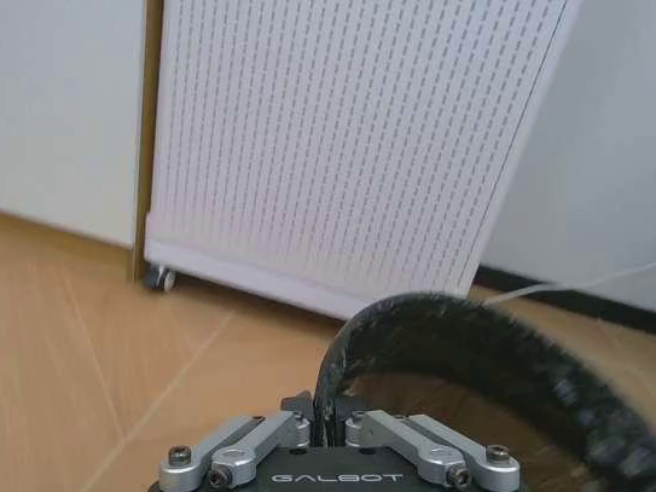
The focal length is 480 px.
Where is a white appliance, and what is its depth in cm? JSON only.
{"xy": [340, 138], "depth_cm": 66.7}
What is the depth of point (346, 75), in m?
0.63
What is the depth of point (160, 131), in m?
0.72
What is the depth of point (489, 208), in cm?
66.6
